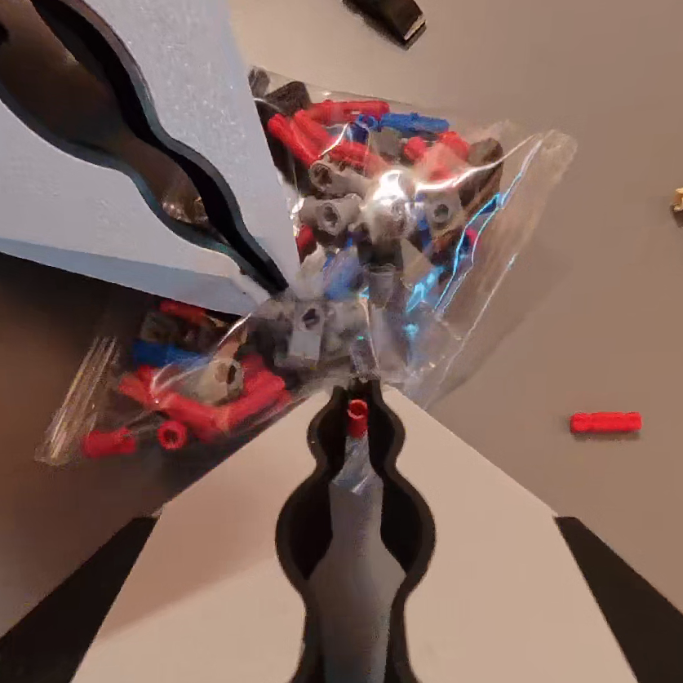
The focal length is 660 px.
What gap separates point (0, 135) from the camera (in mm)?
111

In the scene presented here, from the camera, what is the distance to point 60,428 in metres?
0.156

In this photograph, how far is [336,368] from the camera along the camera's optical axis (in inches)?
5.81

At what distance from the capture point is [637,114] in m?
0.173

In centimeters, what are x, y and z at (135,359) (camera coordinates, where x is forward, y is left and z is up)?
(15.6, 4.8, -0.6)

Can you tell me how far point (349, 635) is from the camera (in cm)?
14.0

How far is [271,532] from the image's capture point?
88mm

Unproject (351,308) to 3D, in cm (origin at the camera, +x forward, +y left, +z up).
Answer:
(14.8, -0.2, 0.5)

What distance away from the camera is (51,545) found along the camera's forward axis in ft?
0.488

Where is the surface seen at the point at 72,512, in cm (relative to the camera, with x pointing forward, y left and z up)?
(15.1, 6.3, -4.1)

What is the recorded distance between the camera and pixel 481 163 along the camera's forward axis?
0.163 m

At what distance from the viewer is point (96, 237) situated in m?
0.122
